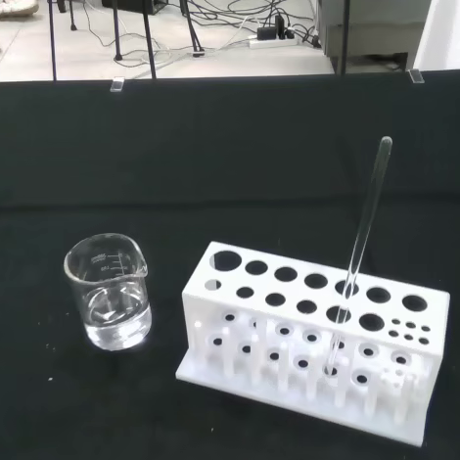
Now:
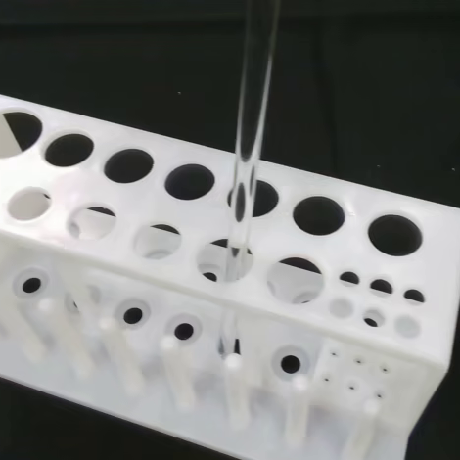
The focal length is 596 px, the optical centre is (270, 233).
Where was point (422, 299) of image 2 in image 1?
[429, 330]
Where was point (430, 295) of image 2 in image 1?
[432, 328]
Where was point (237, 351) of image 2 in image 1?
[334, 373]
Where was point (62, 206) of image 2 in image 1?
[259, 292]
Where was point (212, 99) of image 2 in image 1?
[299, 242]
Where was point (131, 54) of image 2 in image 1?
[248, 217]
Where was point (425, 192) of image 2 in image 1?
hidden
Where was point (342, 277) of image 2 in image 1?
[392, 321]
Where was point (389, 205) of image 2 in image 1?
[410, 290]
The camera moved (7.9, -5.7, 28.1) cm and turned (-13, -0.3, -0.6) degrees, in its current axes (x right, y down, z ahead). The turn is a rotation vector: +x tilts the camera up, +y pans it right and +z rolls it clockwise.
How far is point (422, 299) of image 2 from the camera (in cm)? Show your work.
Same point in image 1: (429, 330)
Lens distortion: small
Corrected for the turn = (429, 330) rotated by (13, 0.3, 0.6) degrees = (430, 196)
Parallax in y = 196 - 299 = -103 px
Pixels from centre = 196 - 233 = -37 px
Depth = (focal length * move down - pixels from centre * move ahead) / parallax = (596 * (-5.7) - (-37) * 28.1) / (-103) = (-3397.2 - (-1039.7)) / (-103) = -2357.5 / (-103) = 22.9 cm
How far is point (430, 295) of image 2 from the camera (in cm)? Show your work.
Same point in image 1: (432, 328)
Lens distortion: small
Corrected for the turn = (432, 328) rotated by (13, 0.3, 0.6) degrees = (433, 194)
Parallax in y = 194 - 295 = -101 px
Pixels from centre = 194 - 233 = -39 px
Depth = (focal length * move down - pixels from centre * move ahead) / parallax = (596 * (-5.7) - (-39) * 28.1) / (-101) = (-3397.2 - (-1095.9)) / (-101) = -2301.3 / (-101) = 22.8 cm
